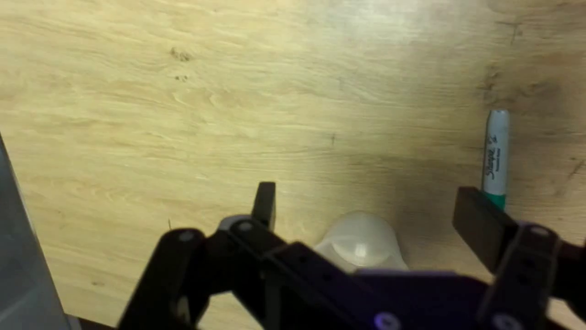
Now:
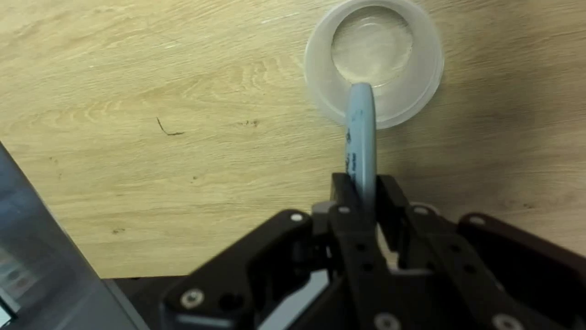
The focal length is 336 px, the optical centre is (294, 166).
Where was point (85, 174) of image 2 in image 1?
[87, 234]
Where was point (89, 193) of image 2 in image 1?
[84, 248]
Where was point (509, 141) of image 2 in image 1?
out of view
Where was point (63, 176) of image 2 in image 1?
[65, 228]
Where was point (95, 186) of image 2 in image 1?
[92, 245]
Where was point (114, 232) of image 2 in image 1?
[94, 283]
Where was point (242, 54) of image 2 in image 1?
hidden
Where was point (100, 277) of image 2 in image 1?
[65, 311]
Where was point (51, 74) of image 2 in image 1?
[89, 157]
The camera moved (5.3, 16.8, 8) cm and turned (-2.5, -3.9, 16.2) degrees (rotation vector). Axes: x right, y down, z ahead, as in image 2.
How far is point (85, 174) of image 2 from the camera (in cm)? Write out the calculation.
Same point in image 1: (87, 234)
Lens distortion: small
Corrected for the turn = (87, 234) rotated by (2.5, 3.9, -16.2) degrees = (143, 266)
Shift in y = 266 − 174 = 92 px
Pixels from centre = 266 − 166 = 100 px
Depth = (focal length × move down − pixels from centre × move ahead) / shift = (336 × 16.8 − 100 × 8) / 92 = (5644.8 − 800) / 92 = 4844.8 / 92 = 52.7 cm
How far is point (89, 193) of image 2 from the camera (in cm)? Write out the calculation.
Same point in image 1: (84, 248)
Lens distortion: small
Corrected for the turn = (84, 248) rotated by (2.5, 3.9, -16.2) degrees = (144, 279)
Shift in y = 279 − 193 = 86 px
Pixels from centre = 279 − 166 = 113 px
Depth = (focal length × move down − pixels from centre × move ahead) / shift = (336 × 16.8 − 113 × 8) / 86 = (5644.8 − 904) / 86 = 4740.8 / 86 = 55.1 cm
